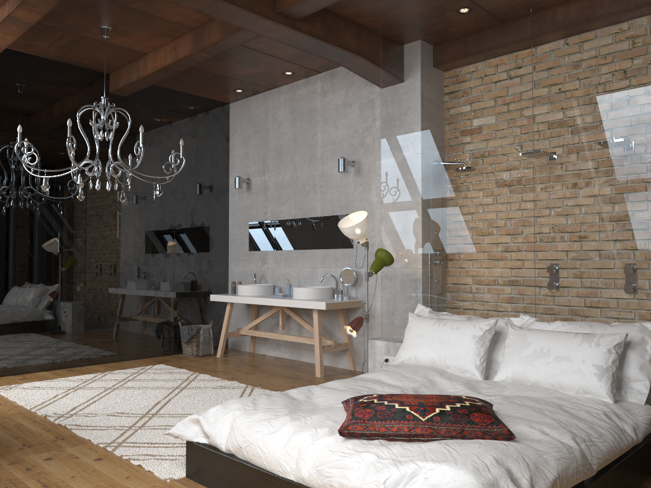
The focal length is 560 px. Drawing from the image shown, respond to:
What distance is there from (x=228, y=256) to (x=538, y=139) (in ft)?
15.6

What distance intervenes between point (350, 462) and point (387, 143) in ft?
10.9

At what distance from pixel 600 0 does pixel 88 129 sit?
524 centimetres

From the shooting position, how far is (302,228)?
6.68 meters

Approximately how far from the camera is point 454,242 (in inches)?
178

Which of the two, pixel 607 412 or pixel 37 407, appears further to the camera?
pixel 37 407

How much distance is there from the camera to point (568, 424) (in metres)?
2.66

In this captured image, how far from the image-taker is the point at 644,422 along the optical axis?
293cm

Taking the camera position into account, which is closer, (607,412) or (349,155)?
(607,412)

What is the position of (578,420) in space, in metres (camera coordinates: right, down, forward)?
(1.22, 0.85, 2.73)

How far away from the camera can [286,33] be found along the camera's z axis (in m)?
4.70

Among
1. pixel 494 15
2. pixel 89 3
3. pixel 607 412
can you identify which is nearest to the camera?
pixel 607 412

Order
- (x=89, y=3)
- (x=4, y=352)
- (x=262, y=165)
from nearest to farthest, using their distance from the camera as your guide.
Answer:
(x=89, y=3), (x=4, y=352), (x=262, y=165)

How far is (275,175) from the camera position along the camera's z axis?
7.07m

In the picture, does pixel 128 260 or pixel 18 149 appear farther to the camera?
pixel 128 260

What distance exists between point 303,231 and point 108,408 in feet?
9.96

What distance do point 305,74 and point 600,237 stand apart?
4.02 m

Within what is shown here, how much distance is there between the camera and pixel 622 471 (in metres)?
2.69

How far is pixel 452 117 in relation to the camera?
456 cm

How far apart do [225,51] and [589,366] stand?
160 inches

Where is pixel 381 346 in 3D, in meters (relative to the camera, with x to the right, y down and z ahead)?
(0.47, 0.87, 4.75)

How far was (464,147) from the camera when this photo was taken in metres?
4.48

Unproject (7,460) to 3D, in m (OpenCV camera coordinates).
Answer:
(-1.85, 1.26, 3.28)
